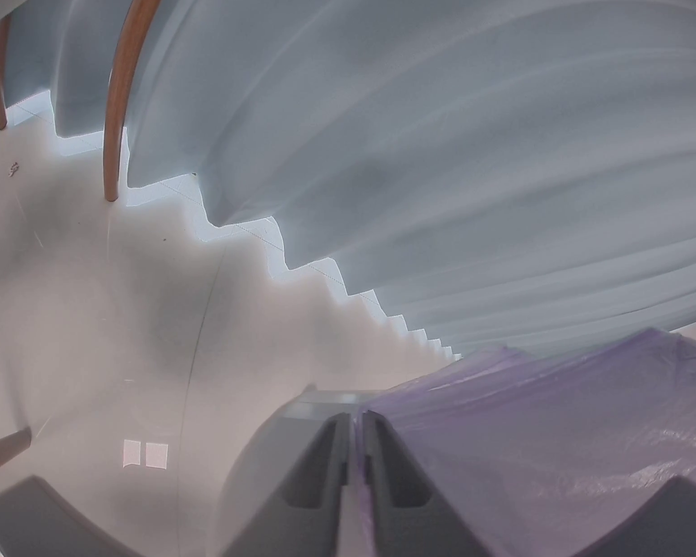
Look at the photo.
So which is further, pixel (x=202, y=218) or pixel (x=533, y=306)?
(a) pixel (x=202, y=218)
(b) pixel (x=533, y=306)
(b) pixel (x=533, y=306)
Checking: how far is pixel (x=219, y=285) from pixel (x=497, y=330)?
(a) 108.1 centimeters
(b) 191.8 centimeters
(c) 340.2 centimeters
(a) 108.1 centimeters
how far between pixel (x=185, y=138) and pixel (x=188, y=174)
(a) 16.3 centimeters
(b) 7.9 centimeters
(a) 16.3 centimeters
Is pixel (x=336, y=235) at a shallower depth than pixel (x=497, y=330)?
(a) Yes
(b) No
(a) Yes
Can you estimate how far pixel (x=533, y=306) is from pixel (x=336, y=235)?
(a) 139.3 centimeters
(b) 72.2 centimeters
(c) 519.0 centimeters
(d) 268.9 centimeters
(b) 72.2 centimeters
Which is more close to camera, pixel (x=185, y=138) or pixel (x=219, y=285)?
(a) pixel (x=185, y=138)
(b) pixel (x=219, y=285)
(a) pixel (x=185, y=138)
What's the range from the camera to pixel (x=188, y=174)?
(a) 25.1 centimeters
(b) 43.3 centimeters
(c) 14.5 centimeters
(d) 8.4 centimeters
(b) 43.3 centimeters
